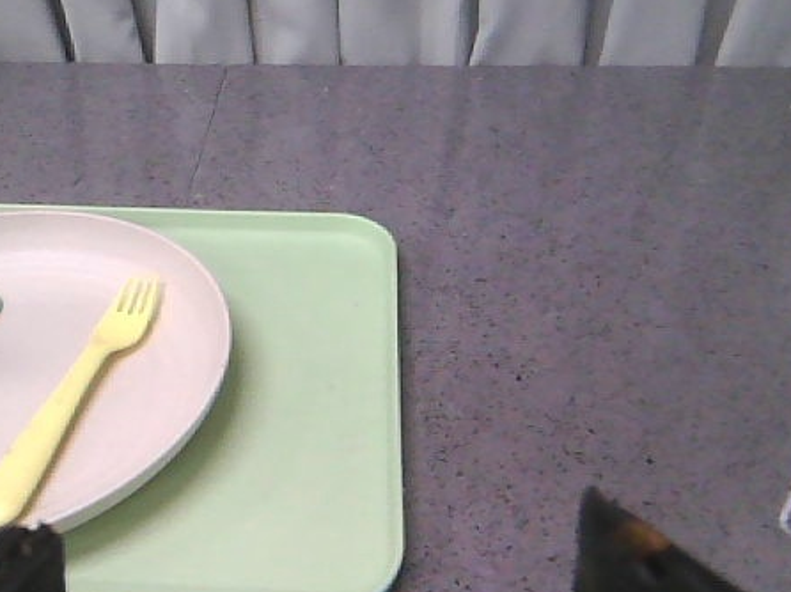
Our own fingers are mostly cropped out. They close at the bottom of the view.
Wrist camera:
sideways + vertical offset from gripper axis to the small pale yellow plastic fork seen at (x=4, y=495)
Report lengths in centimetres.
Left by 13 centimetres, down by 12 centimetres.
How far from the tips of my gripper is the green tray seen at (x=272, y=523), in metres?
0.24 metres.
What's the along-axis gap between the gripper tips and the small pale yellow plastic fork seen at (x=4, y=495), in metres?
0.22 metres.
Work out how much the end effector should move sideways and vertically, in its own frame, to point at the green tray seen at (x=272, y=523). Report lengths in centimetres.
Left by 1 centimetre, down by 12 centimetres.
